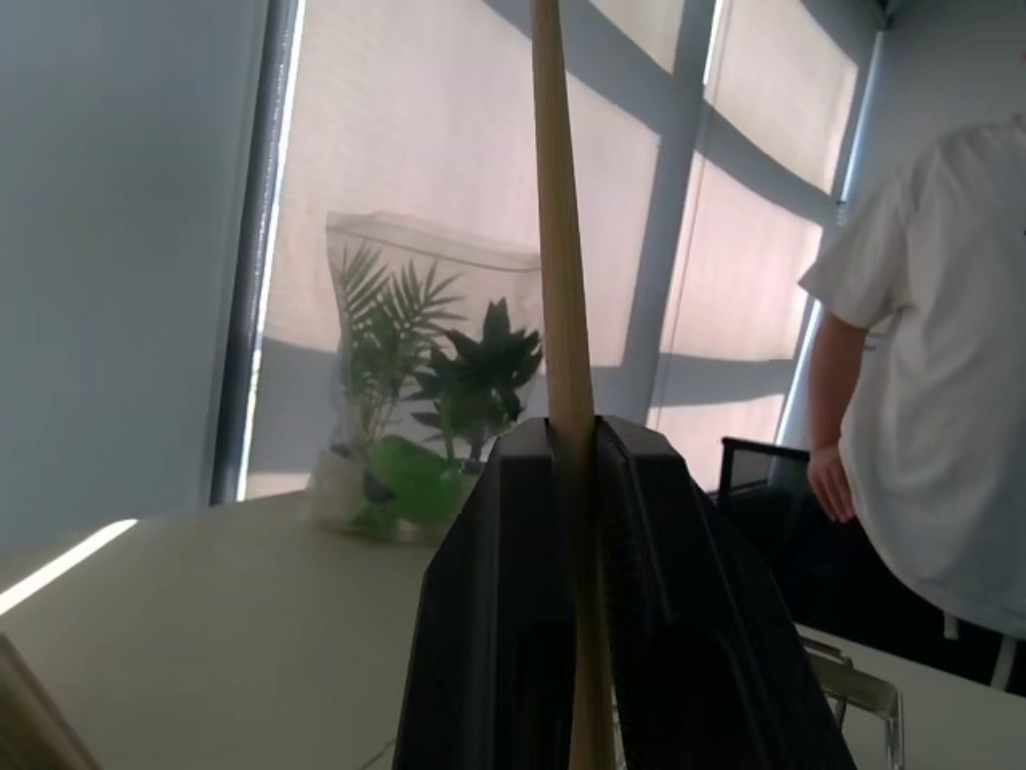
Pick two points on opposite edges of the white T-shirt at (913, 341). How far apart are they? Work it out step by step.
Actual size ≈ 60.7 cm
Endpoints: (913, 164), (913, 591)
Apparent size = 591 - 164 = 427 px
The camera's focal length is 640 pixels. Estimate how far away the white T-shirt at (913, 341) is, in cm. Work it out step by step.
Depth = focal length · actual size / apparent size = 640 · 60.7 / 427 = 91.0 cm
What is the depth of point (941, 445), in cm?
86.2
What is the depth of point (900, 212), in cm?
89.1
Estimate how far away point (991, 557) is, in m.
0.857
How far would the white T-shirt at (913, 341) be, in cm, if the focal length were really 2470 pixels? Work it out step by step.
Depth = focal length · actual size / apparent size = 2470 · 60.7 / 427 = 351.1 cm
